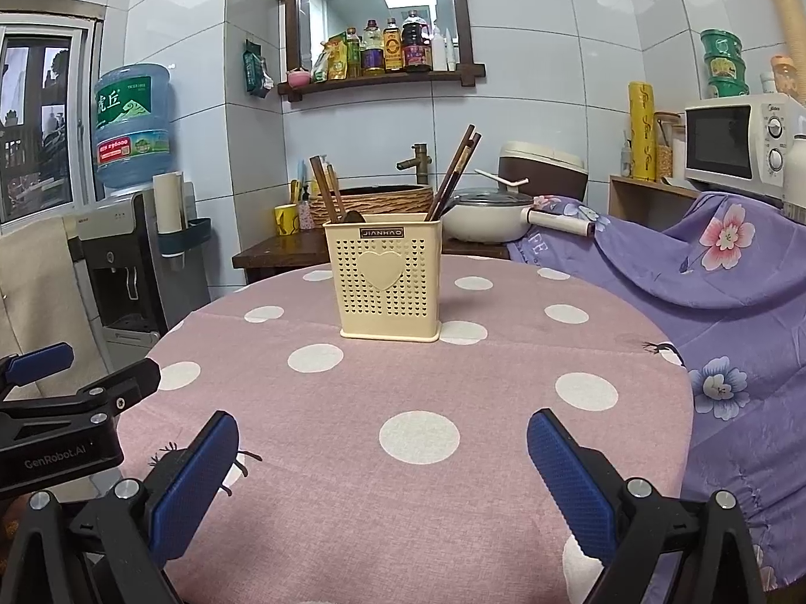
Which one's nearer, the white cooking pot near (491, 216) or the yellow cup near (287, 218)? Going with the white cooking pot.
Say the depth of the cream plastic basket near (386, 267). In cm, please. The depth is 43.3 centimeters.
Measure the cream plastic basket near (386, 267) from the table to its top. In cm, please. Its top is 15.2 centimeters up.
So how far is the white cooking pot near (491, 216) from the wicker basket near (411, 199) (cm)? Roughly 23.1 centimeters.
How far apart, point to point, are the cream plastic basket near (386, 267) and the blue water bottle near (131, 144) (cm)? Approximately 91.0 centimeters.
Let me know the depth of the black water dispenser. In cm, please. Maybe 89.1 centimeters.
